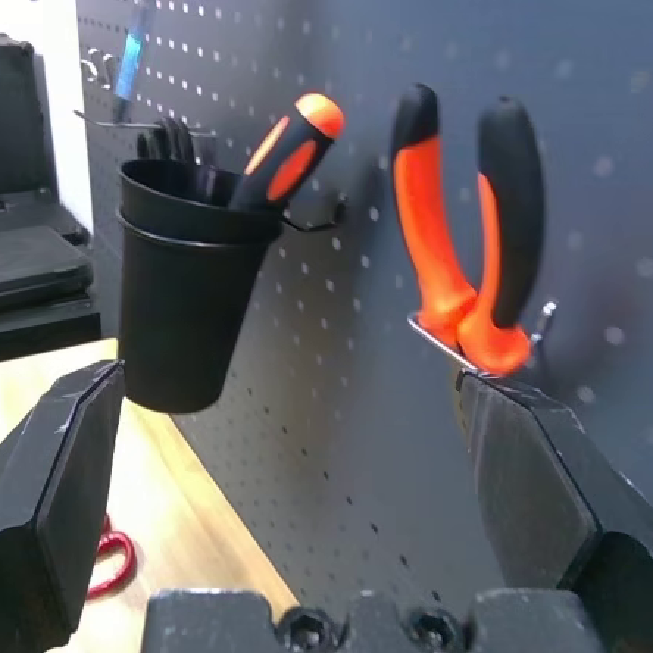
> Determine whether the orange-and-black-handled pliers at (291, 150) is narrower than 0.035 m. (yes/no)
Yes
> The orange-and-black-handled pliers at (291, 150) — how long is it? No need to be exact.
0.06 m
